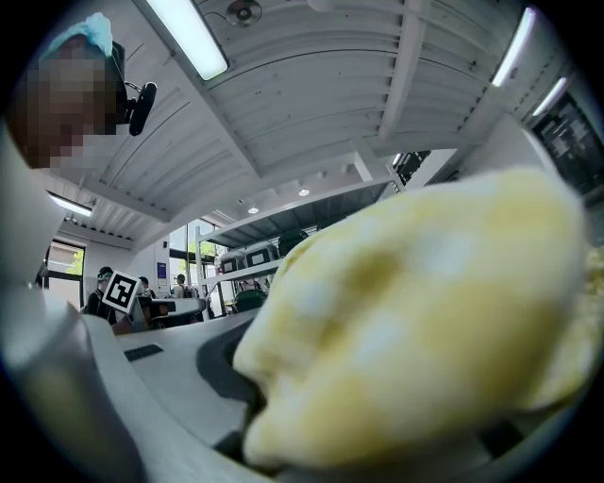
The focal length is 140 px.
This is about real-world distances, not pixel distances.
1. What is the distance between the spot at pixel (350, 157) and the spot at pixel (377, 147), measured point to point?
approximately 0.45 meters
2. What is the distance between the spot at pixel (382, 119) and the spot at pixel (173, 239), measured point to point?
approximately 6.50 meters
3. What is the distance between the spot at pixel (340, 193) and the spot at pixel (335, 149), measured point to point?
approximately 1.15 meters
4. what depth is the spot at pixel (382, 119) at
approximately 1.44 meters
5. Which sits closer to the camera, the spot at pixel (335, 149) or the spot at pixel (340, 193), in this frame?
the spot at pixel (340, 193)
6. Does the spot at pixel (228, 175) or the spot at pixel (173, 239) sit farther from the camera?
the spot at pixel (173, 239)
